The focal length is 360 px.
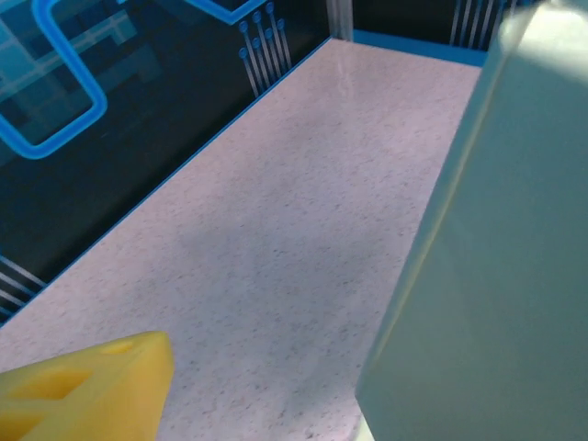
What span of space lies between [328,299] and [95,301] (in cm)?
32.1

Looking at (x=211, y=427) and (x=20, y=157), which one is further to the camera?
(x=20, y=157)

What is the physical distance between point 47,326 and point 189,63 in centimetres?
44.3

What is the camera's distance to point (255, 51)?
0.678m

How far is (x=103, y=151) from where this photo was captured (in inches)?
20.83

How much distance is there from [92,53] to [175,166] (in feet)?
0.722

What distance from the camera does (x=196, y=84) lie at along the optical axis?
0.607 metres

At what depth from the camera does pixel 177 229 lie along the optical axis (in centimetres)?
54.0

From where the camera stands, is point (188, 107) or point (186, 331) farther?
point (188, 107)

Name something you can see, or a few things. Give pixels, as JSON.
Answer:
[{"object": "sheet", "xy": [496, 258]}]

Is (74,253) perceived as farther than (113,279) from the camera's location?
Yes

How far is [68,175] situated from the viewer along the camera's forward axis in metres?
0.504

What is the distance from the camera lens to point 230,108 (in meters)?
0.687

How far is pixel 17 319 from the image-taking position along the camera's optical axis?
1.622 ft

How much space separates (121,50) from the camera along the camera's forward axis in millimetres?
493

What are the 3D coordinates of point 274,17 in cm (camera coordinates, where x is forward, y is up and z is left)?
(68.0, 38.7, 3.8)

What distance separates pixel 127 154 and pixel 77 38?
0.171 metres

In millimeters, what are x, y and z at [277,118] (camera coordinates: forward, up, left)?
(659, 186, 29)
